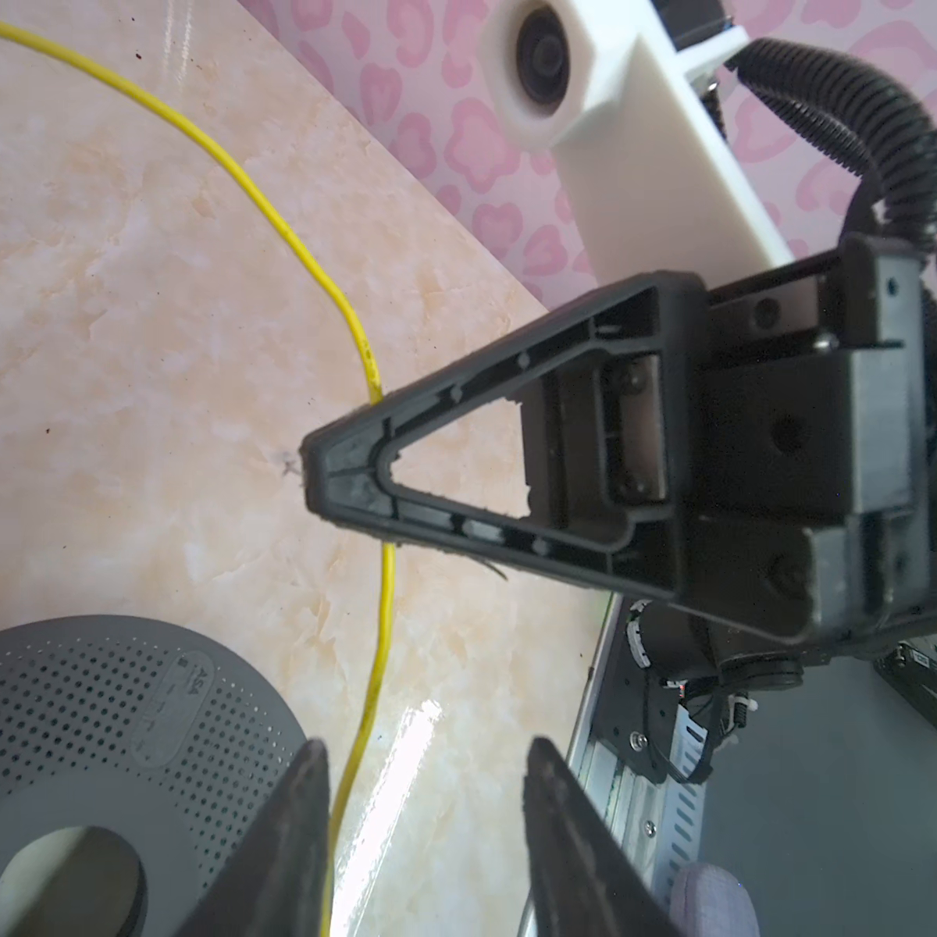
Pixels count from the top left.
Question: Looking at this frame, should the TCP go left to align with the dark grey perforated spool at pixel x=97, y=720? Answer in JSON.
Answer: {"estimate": true}

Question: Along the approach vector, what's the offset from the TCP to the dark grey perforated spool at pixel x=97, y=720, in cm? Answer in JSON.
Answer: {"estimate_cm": 8.5}

